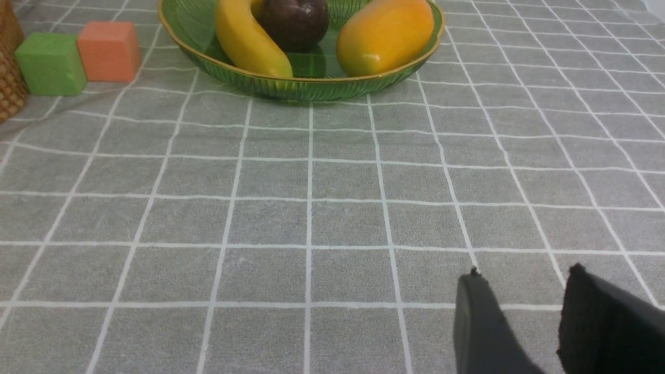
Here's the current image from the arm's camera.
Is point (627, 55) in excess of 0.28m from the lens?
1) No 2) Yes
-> 2
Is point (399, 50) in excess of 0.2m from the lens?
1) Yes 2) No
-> 1
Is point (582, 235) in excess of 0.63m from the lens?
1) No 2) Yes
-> 1
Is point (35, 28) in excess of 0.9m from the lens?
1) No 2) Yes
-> 1
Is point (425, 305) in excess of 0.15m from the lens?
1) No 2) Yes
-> 2
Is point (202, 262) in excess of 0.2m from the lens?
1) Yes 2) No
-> 1
